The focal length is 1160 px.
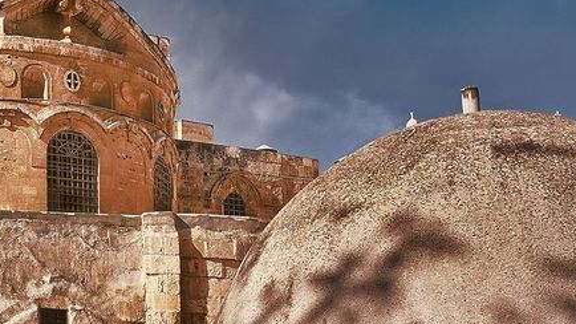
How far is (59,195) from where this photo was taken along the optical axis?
25.1m

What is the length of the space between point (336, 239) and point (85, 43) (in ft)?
63.0

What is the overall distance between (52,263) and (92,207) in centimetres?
536

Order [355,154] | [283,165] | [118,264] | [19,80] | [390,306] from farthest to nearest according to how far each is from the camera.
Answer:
[283,165]
[19,80]
[118,264]
[355,154]
[390,306]

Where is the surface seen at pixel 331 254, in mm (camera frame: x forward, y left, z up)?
(8171, -302, -649)

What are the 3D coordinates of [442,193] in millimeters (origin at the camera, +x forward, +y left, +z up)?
(8099, -1068, -217)

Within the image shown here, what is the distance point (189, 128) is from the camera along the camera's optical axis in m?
37.7

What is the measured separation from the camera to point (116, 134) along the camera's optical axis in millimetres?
26023

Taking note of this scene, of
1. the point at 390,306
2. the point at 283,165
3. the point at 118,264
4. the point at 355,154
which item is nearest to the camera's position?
the point at 390,306

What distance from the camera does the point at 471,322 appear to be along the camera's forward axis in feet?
23.9

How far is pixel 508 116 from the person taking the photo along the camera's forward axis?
9.04 metres

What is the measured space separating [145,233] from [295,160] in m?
13.3

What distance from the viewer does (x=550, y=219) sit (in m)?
7.79

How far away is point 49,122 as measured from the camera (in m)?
25.0

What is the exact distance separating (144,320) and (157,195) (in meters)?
7.27

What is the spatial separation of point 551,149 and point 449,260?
53.8 inches

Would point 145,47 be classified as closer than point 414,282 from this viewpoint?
No

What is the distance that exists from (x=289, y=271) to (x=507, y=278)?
1.68 m

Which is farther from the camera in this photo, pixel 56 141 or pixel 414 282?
pixel 56 141

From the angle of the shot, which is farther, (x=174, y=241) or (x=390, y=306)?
(x=174, y=241)

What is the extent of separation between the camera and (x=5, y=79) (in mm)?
24913

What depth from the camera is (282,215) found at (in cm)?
932

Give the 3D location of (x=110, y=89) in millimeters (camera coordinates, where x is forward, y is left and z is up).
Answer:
(26462, 4059, 1659)
